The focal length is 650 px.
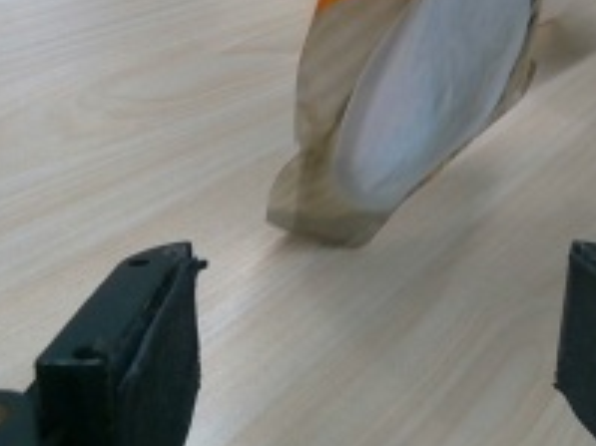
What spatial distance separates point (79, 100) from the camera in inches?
10.83

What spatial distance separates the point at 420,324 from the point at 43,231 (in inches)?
5.07

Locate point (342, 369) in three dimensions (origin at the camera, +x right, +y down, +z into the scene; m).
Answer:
(0.014, 0.045, 0.198)

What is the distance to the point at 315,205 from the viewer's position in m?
0.215

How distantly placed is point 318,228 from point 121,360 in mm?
160

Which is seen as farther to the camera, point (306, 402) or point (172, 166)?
point (172, 166)

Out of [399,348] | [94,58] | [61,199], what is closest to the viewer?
[399,348]

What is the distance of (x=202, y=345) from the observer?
0.195m

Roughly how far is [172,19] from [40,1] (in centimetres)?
6.4

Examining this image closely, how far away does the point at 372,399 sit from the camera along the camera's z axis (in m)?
0.191

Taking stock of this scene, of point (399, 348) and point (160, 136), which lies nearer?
point (399, 348)

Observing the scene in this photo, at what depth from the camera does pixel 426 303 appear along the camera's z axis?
224 millimetres

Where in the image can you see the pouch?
(429,49)

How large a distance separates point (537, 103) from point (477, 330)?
0.583 feet

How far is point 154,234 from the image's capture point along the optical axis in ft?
0.740

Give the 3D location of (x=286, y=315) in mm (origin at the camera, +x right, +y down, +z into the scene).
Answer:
(-4, 30, 210)

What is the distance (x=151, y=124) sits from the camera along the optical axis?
272 millimetres

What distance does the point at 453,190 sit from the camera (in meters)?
0.276
